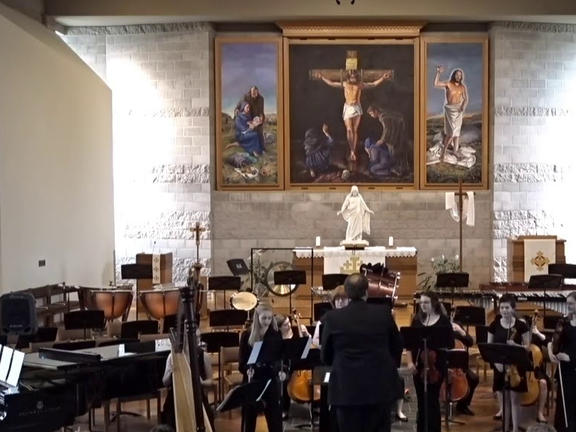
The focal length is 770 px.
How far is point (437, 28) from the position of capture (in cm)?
1935

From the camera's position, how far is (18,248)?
14980 mm

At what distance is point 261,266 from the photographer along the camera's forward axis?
19.5m

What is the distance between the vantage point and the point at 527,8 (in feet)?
58.9

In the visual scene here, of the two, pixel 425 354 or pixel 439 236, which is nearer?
pixel 425 354

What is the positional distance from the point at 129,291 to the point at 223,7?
7.63m

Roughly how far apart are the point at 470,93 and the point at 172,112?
24.9ft

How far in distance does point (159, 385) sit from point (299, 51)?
41.6 feet

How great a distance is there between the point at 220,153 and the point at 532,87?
814 cm

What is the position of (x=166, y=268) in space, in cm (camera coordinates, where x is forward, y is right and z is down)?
(1816, -280, 122)

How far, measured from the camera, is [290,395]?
961cm

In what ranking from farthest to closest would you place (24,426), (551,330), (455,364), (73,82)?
(73,82)
(551,330)
(455,364)
(24,426)

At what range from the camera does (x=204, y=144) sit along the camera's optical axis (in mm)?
19704

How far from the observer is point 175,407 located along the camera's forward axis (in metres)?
7.35

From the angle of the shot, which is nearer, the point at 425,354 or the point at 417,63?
the point at 425,354

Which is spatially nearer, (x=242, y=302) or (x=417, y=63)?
(x=242, y=302)

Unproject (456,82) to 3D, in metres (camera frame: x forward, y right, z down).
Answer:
(19.31, 4.29, -3.40)

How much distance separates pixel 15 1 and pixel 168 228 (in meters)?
6.36

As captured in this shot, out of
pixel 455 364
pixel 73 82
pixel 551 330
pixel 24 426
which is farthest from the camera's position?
pixel 73 82

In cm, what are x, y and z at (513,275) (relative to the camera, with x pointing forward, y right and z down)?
(1792, 537, 143)

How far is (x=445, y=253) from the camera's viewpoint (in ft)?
63.7

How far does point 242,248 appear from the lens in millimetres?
19891

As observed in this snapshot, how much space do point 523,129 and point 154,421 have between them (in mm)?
12864
